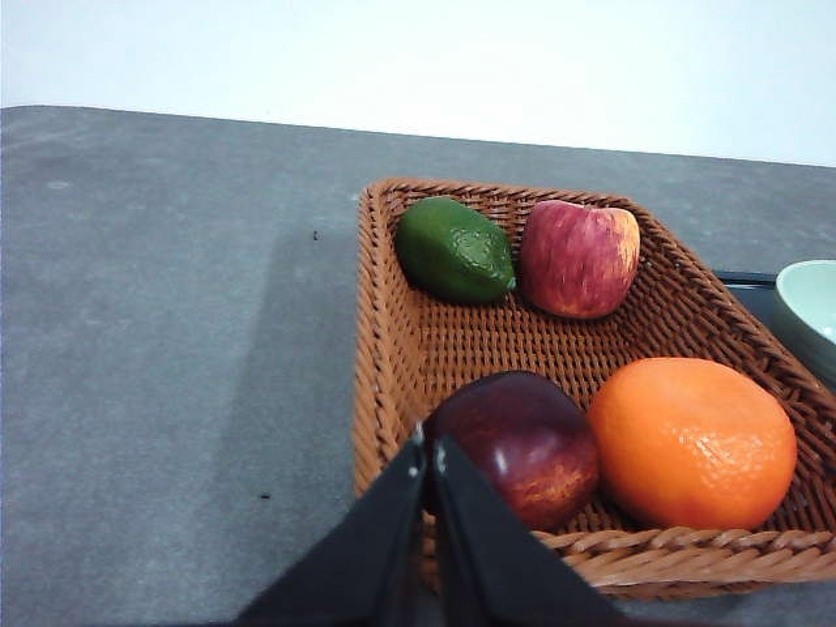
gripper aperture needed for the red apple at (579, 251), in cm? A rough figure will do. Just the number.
7
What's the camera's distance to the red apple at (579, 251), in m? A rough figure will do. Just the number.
0.33
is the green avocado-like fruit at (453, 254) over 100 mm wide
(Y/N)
N
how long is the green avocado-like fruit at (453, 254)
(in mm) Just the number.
80
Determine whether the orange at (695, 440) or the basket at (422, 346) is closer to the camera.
orange
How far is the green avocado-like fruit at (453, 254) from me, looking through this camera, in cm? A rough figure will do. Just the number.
35
